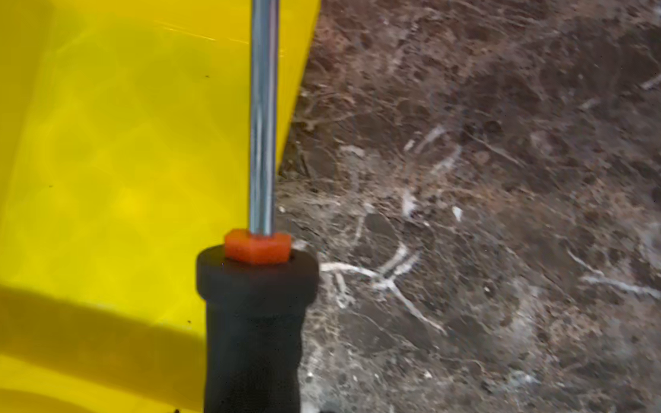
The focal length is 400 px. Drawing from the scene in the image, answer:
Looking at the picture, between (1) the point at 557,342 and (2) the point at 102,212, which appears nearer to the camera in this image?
(2) the point at 102,212

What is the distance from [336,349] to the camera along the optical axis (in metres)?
0.26

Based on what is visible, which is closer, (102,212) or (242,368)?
(242,368)

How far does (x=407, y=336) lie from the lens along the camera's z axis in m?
0.27

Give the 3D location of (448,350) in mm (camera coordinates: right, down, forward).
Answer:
(69, 83, 269)

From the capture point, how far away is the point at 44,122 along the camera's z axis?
22.0 cm

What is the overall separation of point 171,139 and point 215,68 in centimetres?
4.9

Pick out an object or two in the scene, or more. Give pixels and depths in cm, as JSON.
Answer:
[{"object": "table", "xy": [543, 208], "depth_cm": 28.1}, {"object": "screwdriver", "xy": [255, 320], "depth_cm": 7.3}]

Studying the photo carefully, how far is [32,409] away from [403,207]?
23.6 centimetres

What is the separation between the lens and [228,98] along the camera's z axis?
23.9 cm

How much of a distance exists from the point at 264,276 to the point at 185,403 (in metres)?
0.20

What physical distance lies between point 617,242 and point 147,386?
300mm

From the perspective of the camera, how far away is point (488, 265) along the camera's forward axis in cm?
27.4

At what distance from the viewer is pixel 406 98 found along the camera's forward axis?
0.879ft

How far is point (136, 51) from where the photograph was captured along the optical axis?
0.23 m

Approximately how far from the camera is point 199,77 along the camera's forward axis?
23.6 centimetres

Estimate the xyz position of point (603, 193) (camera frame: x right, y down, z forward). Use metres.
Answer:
(0.161, -0.008, 0.287)

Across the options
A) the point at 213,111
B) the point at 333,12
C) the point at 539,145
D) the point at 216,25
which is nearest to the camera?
the point at 216,25
